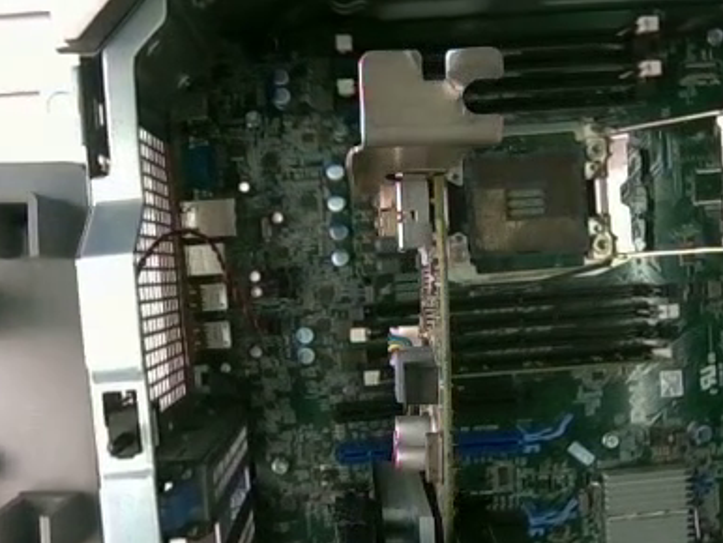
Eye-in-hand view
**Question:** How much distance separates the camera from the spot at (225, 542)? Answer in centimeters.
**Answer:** 28.3 centimeters

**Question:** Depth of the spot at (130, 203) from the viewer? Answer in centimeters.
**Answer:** 22.6 centimeters

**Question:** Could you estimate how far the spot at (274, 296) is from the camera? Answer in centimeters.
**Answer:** 35.9 centimeters

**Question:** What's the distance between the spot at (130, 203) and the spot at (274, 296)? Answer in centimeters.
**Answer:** 14.0 centimeters

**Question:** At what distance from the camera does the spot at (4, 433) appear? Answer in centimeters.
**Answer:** 37.5 centimeters

